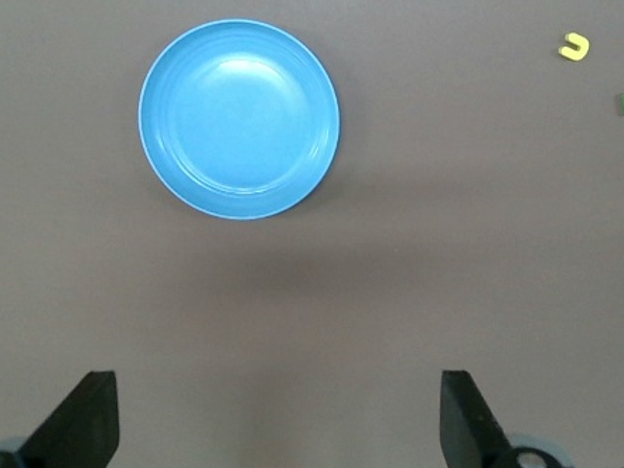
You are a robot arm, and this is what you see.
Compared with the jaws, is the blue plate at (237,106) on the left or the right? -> Left
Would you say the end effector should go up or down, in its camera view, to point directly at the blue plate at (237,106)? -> Up
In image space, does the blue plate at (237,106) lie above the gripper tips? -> Yes
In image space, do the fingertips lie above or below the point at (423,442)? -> Above
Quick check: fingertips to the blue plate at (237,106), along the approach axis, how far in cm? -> 39.6 cm
